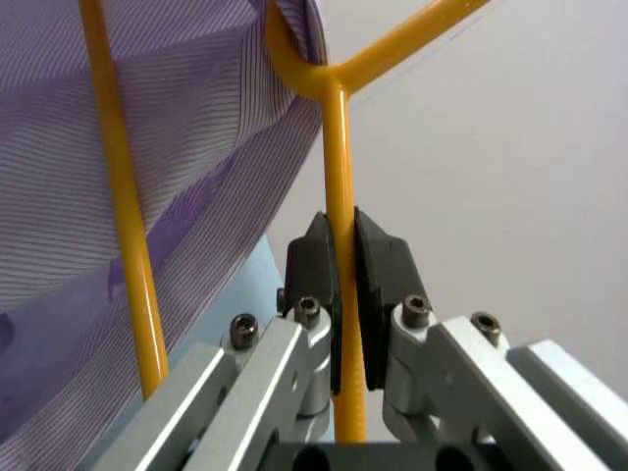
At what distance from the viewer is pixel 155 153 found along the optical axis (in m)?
0.158

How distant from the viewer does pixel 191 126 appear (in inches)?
6.02

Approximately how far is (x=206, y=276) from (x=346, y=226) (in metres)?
0.084

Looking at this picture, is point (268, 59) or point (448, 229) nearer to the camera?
point (268, 59)

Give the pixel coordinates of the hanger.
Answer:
[339, 177]

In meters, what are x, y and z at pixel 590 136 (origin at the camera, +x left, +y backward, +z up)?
(-0.513, -0.584, 0.137)

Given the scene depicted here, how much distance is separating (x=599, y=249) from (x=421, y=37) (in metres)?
0.635

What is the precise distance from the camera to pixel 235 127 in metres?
0.152

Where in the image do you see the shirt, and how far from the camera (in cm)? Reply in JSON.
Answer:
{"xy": [196, 129], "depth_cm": 15.2}

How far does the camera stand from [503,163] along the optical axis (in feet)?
1.964

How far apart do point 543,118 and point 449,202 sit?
21.2cm

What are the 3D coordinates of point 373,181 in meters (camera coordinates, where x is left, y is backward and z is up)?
(-0.122, -0.630, 0.082)

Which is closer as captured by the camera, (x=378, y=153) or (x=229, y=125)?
(x=229, y=125)

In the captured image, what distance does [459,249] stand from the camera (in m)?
0.591

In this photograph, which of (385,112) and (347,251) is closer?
(347,251)

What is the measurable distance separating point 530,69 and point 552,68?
4.0cm

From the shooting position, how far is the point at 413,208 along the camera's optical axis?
2.008ft

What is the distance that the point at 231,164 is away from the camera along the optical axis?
165 millimetres

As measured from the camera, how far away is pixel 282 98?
156 millimetres
